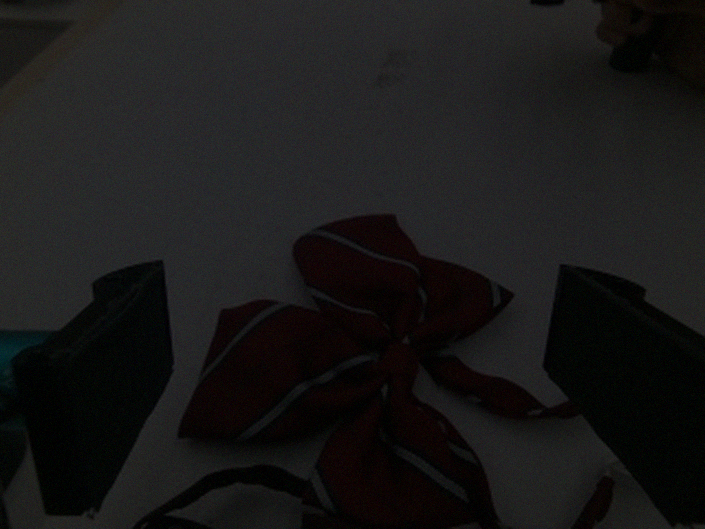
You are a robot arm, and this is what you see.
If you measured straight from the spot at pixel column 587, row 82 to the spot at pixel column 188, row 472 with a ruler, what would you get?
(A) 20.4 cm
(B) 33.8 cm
B
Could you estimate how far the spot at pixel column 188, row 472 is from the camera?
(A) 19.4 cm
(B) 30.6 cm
A
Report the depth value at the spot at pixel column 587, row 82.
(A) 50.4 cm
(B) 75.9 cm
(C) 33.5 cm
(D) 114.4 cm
C
